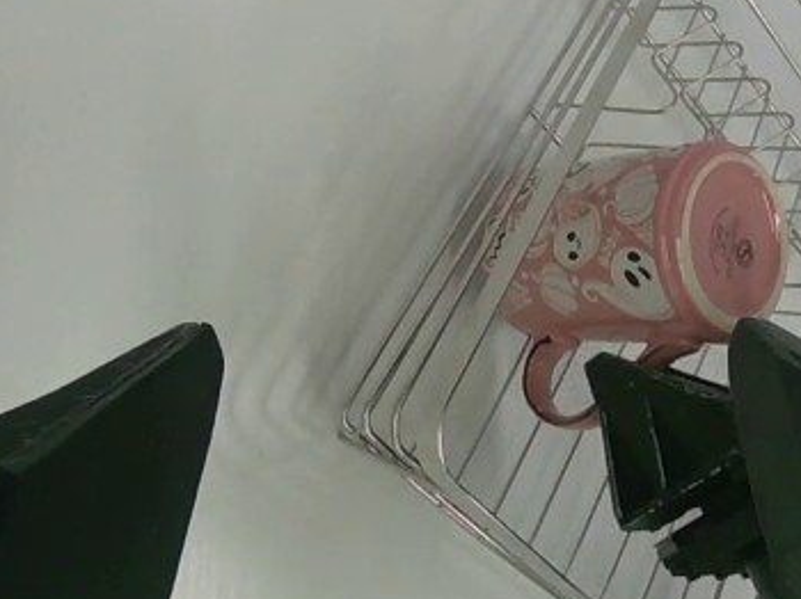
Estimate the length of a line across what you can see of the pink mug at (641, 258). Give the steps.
Actual size ≈ 14.0 cm
Endpoints: (525, 333), (768, 178)
Apparent size = √((768 - 525)² + (333 - 178)²) = 288 px
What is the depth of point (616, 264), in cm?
38.1
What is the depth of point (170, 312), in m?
0.368
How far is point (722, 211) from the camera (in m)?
0.368
